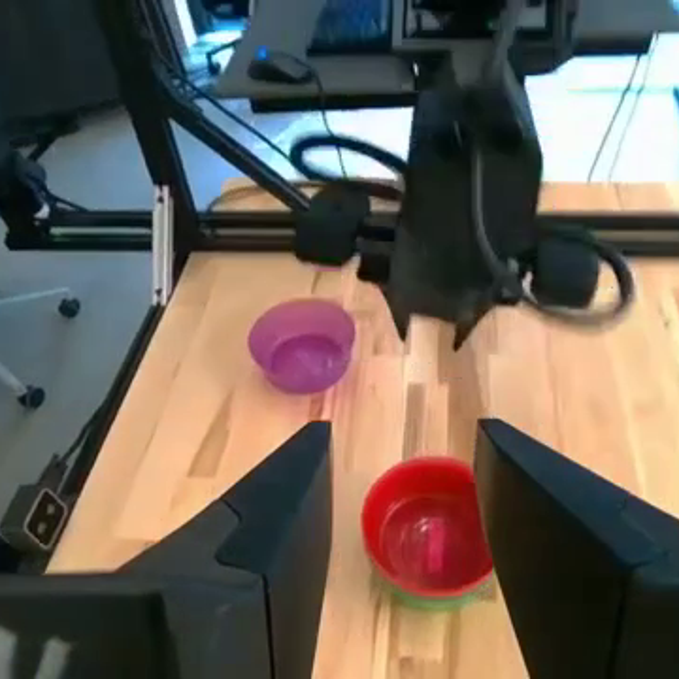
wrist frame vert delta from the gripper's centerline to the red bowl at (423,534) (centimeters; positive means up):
-28.4
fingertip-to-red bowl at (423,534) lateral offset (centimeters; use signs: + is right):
4.9
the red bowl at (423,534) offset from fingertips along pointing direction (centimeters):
33.4
